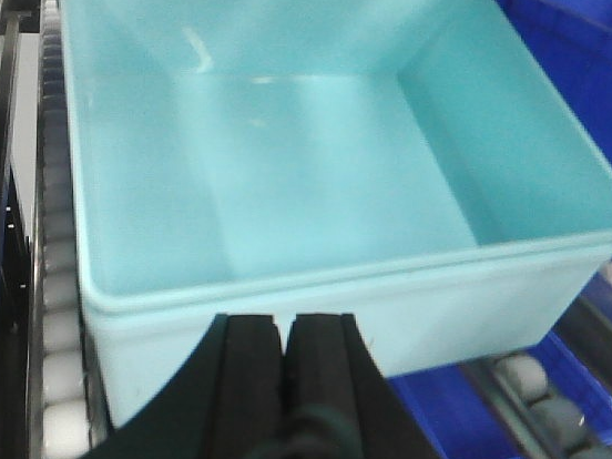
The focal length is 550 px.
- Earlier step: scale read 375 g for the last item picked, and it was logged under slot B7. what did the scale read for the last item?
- 375 g
- Which of these is closer to the viewer: the bin seen at column 298, row 163 or the spot at pixel column 432, row 330?
- The spot at pixel column 432, row 330 is in front.
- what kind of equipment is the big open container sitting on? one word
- Conveyor
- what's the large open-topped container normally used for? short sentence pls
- It's used for holding and carrying items.
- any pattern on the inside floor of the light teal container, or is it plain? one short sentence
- It's plain, with no pattern on it.
- Depth estimate for the spot at pixel column 466, row 130, please.
- 449 mm from the camera.
